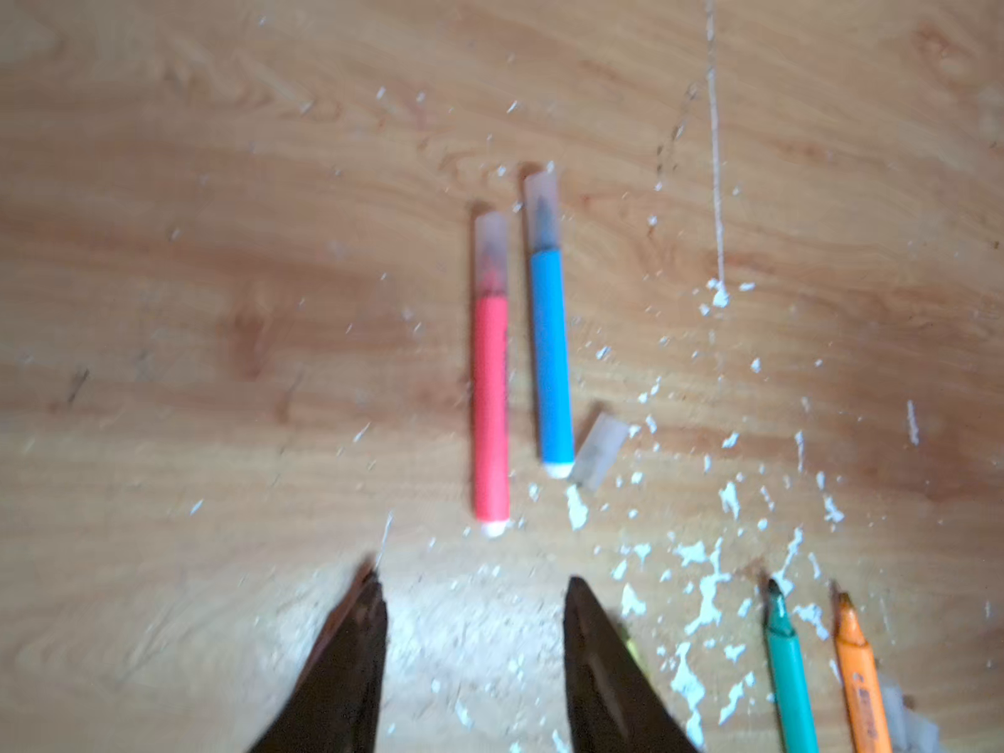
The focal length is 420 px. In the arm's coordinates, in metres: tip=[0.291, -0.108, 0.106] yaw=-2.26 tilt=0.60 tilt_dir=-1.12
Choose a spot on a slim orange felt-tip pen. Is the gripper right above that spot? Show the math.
Slim orange felt-tip pen: at (861, 678)
Going straight down, the gripper lands at: (401, 501)
Error right in the image ≈ 0.264 m
Error up in the image ≈ -0.109 m
Image right, in the arm's axes = (cos(yaw), sin(yaw)) = (cos(-2.26), sin(-2.26)) = (-0.636, -0.772)
Image up, in the arm's axes = (-sin(yaw), cos(yaw)) = (0.772, -0.636)
Move = error right · image right + error up · image up = 0.264 · (-0.636, -0.772) + (-0.109) · (0.772, -0.636) = (-0.252, -0.134) m
Goal = tip + move = (0.291, -0.108) + (-0.252, -0.134) = (0.039, -0.242) m
Distance to move = √((-0.252)² + (-0.134)²) = 0.285 m
Lined up (within 0.02 m)? 0.285 ≥ 0.02, so no
